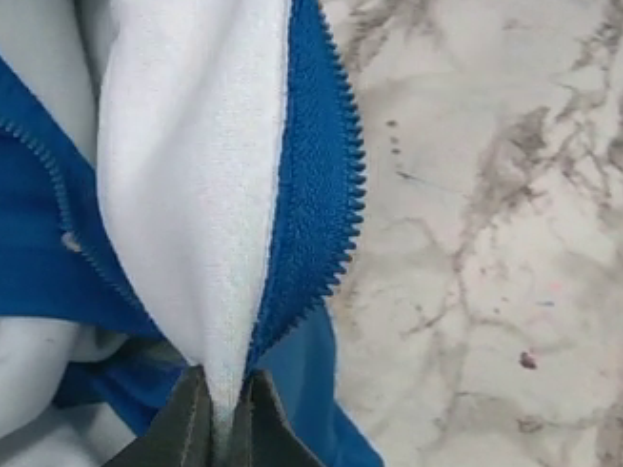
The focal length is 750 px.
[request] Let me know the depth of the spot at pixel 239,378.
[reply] Roughly 124 millimetres.
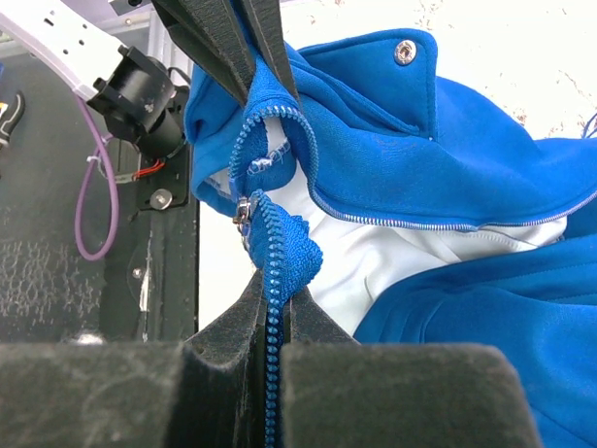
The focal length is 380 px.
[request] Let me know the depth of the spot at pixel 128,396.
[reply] Roughly 31 millimetres.
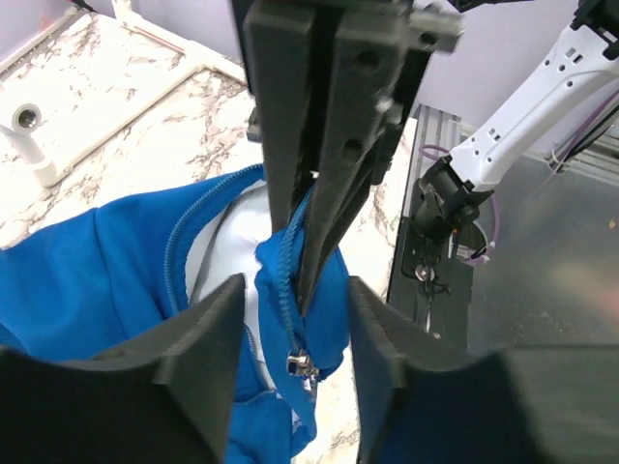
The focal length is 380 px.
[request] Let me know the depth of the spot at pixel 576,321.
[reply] Roughly 588 millimetres.
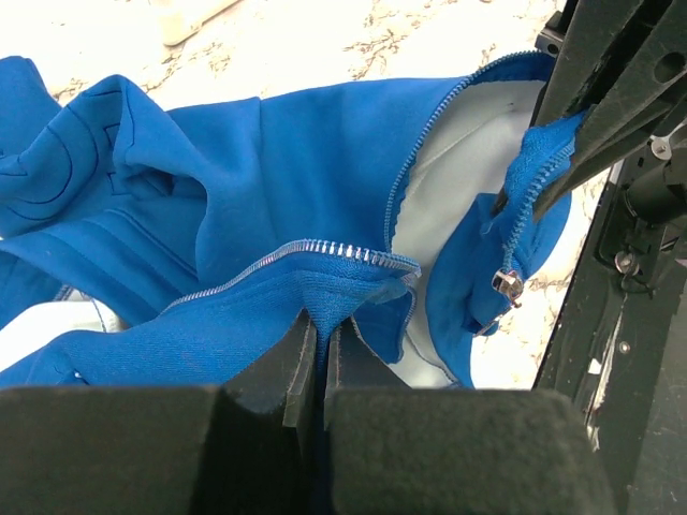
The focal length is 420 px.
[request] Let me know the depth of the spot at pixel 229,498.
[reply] Roughly 45 millimetres.
